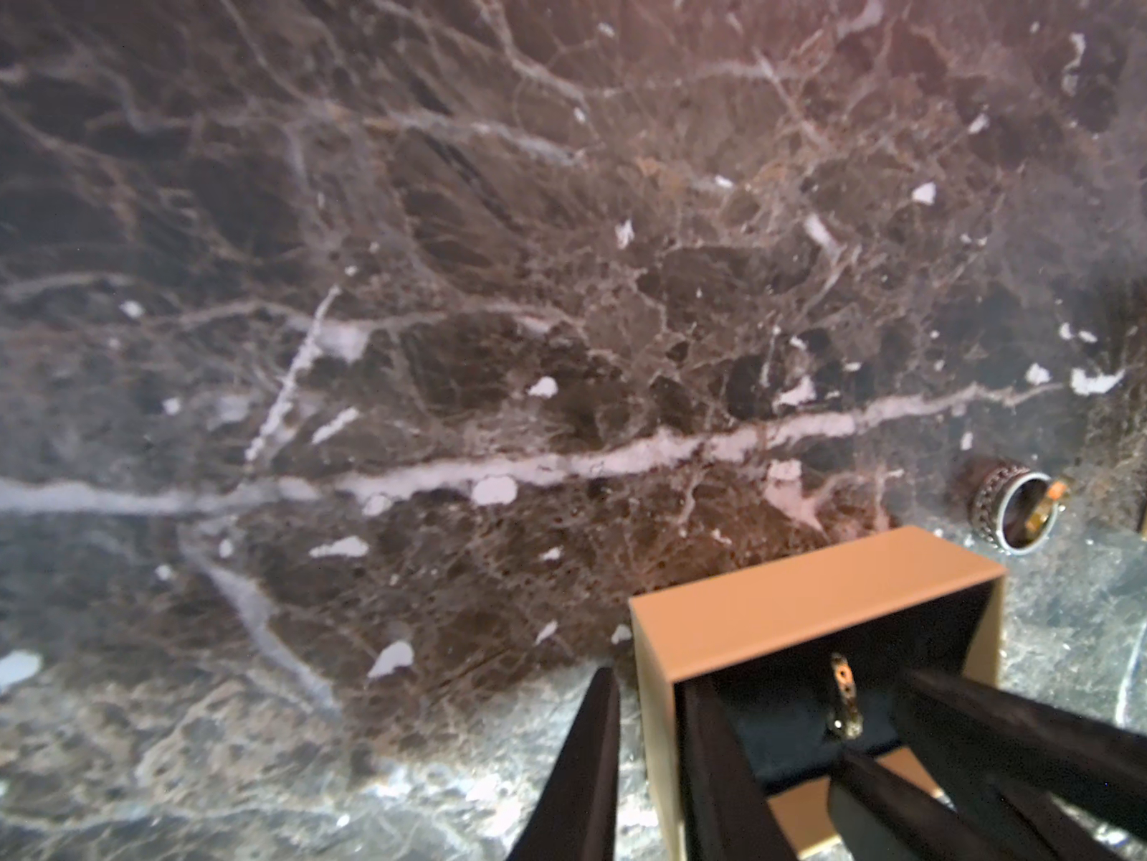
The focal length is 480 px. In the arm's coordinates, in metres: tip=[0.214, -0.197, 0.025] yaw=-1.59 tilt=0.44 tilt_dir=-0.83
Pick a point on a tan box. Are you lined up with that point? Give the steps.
Tan box: pixel (712, 623)
Going straight down, the gripper lands at: (645, 691)
Error right in the picture: about 0.012 m
Error up in the picture: about 0.013 m
Picture right, in the arm's axes = (cos(yaw), sin(yaw)) = (cos(-1.59), sin(-1.59)) = (-0.019, -1.000)
Picture up, in the arm's axes = (-sin(yaw), cos(yaw)) = (1.000, -0.019)
Move = error right * picture right + error up * picture up = 0.012 * (-0.019, -1.000) + 0.013 * (1.000, -0.019) = (0.013, -0.012) m
New position = tip + move = (0.214, -0.197) + (0.013, -0.012) = (0.227, -0.209) m
Length of the move = sqrt(0.013^2 + (-0.012)^2) = 0.018 m
Lined up (within 0.02 m)? 0.018 < 0.02, so yes
